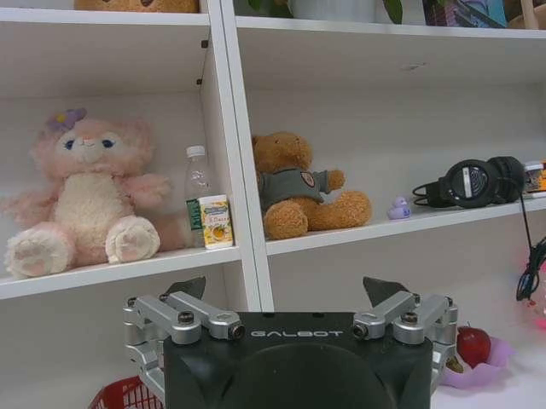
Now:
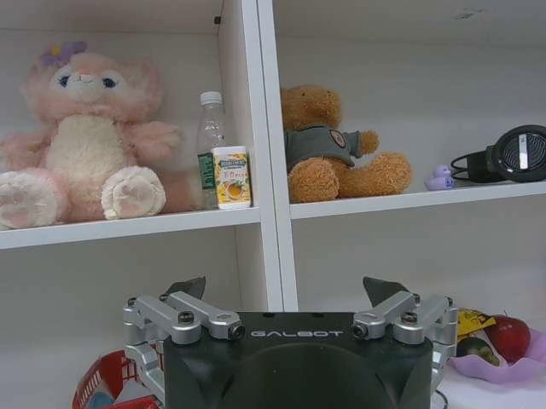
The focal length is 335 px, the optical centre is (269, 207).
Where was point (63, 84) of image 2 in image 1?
[68, 148]
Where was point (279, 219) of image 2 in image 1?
[257, 255]
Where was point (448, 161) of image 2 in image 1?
[409, 191]
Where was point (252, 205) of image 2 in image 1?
[234, 245]
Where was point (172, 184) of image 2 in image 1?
[165, 229]
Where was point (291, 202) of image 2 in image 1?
[266, 240]
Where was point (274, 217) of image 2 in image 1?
[252, 254]
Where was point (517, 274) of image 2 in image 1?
[481, 287]
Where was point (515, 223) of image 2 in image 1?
[475, 241]
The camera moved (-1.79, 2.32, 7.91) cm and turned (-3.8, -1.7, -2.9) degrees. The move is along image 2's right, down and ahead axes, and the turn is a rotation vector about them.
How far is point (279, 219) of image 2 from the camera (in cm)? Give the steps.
Match in image 1: (257, 255)
Lens distortion: small
With the camera's turn undone = (257, 255) rotated by (3.8, 1.7, 2.9) degrees = (265, 232)
Disparity in x = 265 − 279 = -14 px
Pixels from centre = 265 − 269 = -4 px
Depth = (focal length × move right − pixels from centre × move ahead) ÷ disparity = (335 × (-1.79) − (-4) × 7.91) ÷ (-14) = (-599.65 − (-31.64)) ÷ (-14) = -568.01 ÷ (-14) = 40.6 cm
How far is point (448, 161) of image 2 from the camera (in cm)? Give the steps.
Match in image 1: (409, 191)
Lens distortion: small
With the camera's turn undone = (409, 191) rotated by (3.8, 1.7, 2.9) degrees = (423, 176)
Disparity in x = 423 − 448 = -25 px
Pixels from centre = 423 − 269 = 154 px
Depth = (focal length × move right − pixels from centre × move ahead) ÷ disparity = (335 × (-1.79) − 154 × 7.91) ÷ (-25) = (-599.65 − 1218.14) ÷ (-25) = -1817.79 ÷ (-25) = 72.7 cm
